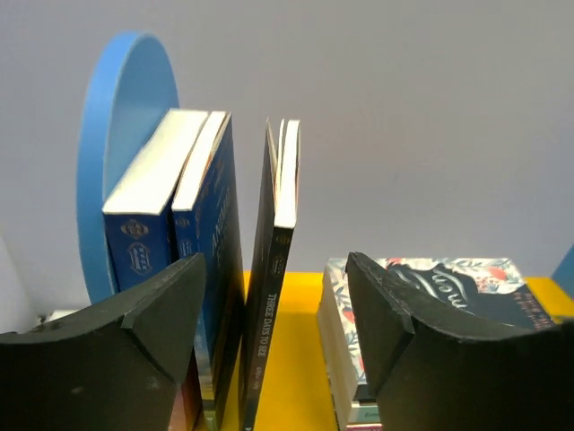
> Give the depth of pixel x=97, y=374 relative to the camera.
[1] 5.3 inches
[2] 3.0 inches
2
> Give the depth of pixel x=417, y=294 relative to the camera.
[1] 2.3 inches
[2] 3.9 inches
2
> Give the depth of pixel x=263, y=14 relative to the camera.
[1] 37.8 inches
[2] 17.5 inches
2
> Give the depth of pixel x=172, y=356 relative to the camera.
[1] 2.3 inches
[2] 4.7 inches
2
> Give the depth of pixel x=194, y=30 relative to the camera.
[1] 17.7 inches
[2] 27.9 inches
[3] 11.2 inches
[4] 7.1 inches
1
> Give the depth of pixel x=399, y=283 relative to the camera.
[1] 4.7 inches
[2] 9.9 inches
1
